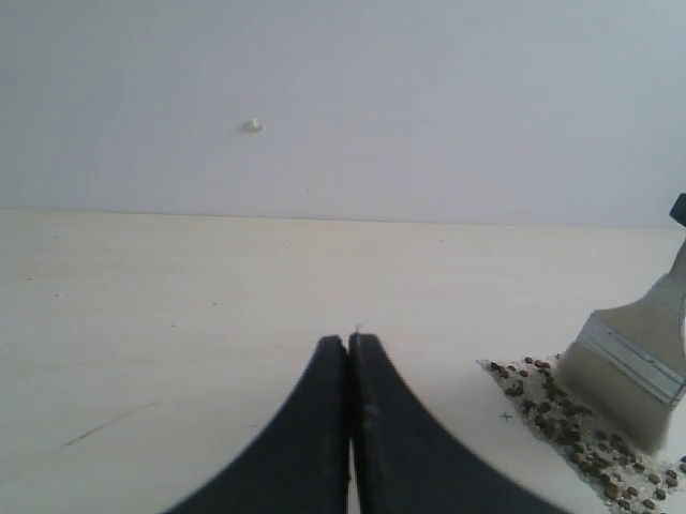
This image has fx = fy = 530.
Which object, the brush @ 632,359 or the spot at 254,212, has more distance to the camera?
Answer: the spot at 254,212
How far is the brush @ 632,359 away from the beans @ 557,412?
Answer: 0.074 m
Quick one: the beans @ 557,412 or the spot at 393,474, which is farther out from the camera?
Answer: the beans @ 557,412
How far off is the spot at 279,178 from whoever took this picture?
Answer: 0.700 m
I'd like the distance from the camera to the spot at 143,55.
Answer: 0.569 m
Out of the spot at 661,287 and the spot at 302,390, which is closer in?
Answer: the spot at 302,390
